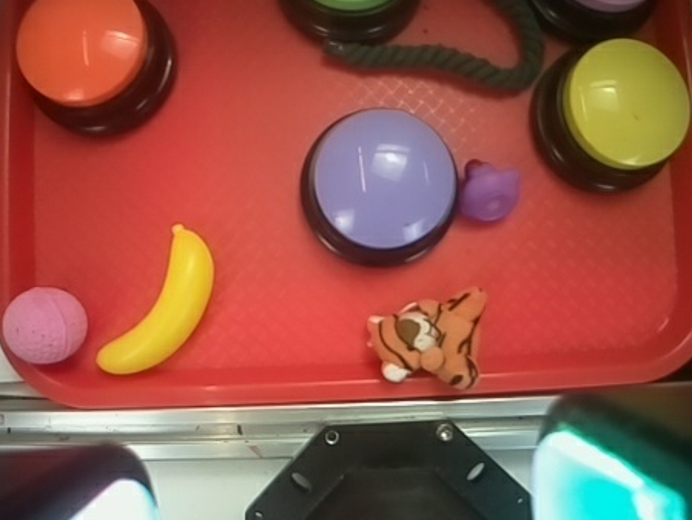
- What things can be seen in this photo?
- There are several round colored buttons with black bases, a toy banana, a pink ball, a striped toy animal, a small purple toy and a dark green rope on a tray.
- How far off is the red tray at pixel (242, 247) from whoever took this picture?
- 29.0 cm.
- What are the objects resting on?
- They are resting on a red tray with a textured surface.
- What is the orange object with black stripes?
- It is a small toy tiger.
